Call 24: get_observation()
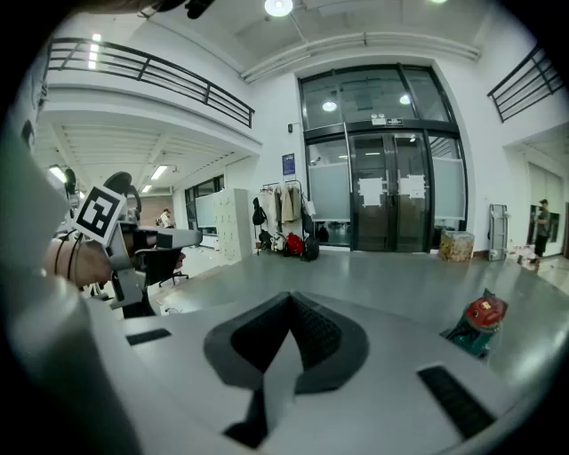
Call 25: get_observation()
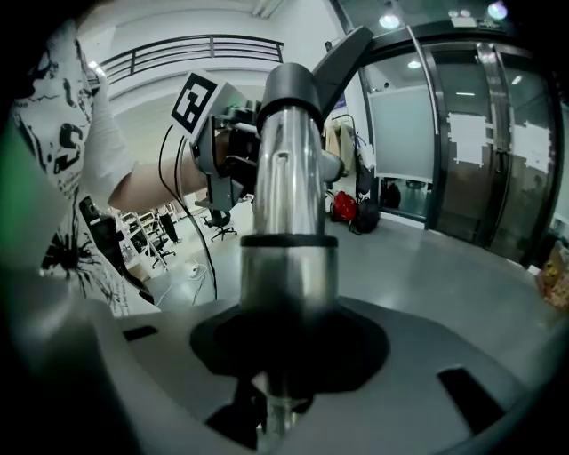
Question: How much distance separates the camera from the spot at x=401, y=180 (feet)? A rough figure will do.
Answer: 5 feet.

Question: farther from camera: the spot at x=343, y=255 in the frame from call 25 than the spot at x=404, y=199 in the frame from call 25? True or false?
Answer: False.

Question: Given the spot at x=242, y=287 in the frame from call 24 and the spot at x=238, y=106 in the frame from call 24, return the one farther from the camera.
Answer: The spot at x=238, y=106 in the frame from call 24.

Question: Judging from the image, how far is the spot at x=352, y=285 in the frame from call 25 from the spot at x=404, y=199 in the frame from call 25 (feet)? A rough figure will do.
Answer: 5 feet.

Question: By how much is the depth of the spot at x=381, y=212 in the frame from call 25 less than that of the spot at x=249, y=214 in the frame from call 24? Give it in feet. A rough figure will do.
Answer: 5 feet.

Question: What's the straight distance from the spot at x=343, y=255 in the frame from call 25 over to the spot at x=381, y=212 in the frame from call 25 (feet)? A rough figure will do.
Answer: 4 feet.

